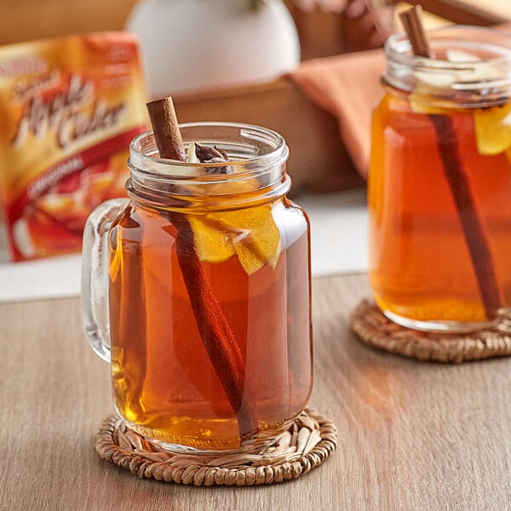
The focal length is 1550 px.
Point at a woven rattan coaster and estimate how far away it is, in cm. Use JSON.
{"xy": [226, 467], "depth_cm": 63.0}
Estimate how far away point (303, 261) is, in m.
0.635
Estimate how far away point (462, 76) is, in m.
0.709
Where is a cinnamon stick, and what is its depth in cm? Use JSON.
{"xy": [201, 287], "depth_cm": 60.6}
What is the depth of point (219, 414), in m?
0.618
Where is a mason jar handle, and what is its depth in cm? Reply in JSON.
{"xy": [97, 275], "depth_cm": 65.6}
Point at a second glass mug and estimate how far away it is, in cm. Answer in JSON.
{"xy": [202, 294], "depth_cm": 60.6}
